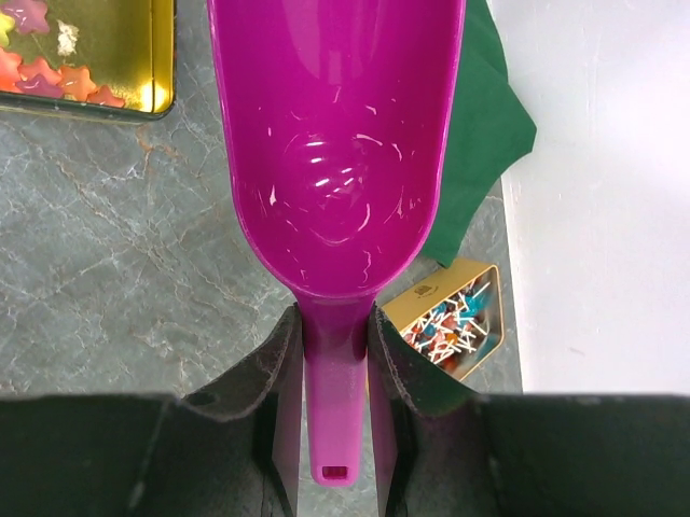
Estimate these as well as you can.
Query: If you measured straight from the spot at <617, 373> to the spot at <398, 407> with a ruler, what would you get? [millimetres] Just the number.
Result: 635
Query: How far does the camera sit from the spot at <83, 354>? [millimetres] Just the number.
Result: 285
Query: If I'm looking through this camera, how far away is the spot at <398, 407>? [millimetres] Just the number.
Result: 69
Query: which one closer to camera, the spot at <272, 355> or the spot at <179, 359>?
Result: spot at <272, 355>
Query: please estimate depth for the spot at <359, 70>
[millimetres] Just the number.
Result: 116
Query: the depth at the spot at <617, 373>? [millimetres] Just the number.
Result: 571
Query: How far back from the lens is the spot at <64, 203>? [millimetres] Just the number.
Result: 263
